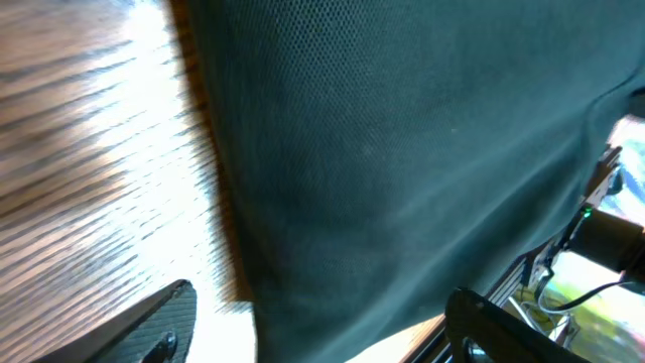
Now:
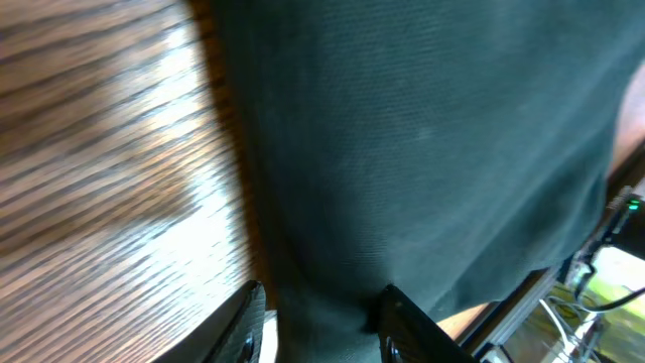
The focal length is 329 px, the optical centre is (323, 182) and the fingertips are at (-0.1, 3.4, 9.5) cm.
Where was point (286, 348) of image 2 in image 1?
[263, 338]
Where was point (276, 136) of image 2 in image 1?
[249, 152]
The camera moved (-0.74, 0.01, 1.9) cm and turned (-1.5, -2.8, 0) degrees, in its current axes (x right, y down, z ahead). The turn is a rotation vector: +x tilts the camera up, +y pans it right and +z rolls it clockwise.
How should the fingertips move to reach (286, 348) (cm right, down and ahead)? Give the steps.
In image 1: (263, 338)
Lens distortion: small
Corrected for the turn = (263, 338) rotated by (1.5, 2.8, 0) degrees = (280, 326)
Disparity in y = 326 − 348 = -22 px
Pixels from centre = 326 − 182 = 144 px
Depth = (focal length × move down − pixels from centre × move ahead) / disparity = (329 × 0.01 − 144 × 1.9) / (-22) = (3.29 − 273.6) / (-22) = -270.31 / (-22) = 12.3 cm
Right of the camera = (x − centre x) × depth / focal length = (286 − 323) × 12.3 / 329 = -1.4 cm
Down from the camera = (y − centre y) × depth / focal length = (348 − 182) × 12.3 / 329 = 6.2 cm
From the fingertips = (right, down, depth) − fingertips = (-1.4, 6.2, 12.3) − (-0.1, 3.4, 9.5) = (-1.3, 2.8, 2.8) cm
Between the fingers? no
